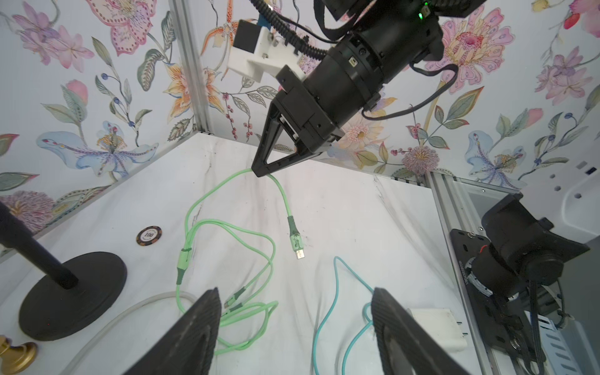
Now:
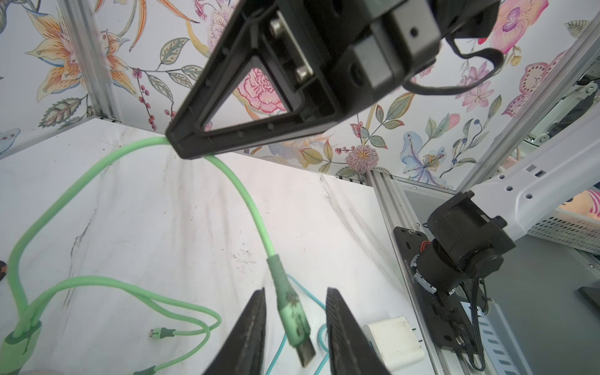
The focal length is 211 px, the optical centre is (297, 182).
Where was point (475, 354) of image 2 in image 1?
[533, 362]
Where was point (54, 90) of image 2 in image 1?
[176, 114]
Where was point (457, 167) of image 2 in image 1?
[542, 168]
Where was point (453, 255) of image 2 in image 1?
[504, 256]
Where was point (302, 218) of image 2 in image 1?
[355, 214]
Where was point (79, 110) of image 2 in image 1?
[188, 127]
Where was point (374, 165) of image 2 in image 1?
[434, 166]
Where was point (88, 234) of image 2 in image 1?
[201, 214]
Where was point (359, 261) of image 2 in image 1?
[408, 256]
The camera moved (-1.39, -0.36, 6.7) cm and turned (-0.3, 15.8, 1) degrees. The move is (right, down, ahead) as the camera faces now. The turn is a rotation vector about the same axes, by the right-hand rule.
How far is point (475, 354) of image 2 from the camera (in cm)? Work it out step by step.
Same point in image 1: (533, 362)
Lens distortion: small, but non-square pixels can throw off triangulation
Estimated depth ≈ 28.9 cm
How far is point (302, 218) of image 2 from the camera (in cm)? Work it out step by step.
Same point in image 1: (355, 214)
Lens distortion: small
With the camera's turn undone = (355, 214) rotated by (0.3, -15.8, -1) degrees = (296, 211)
Parallax in y = 211 - 218 = -7 px, too small to triangulate
Estimated depth ≈ 40.9 cm
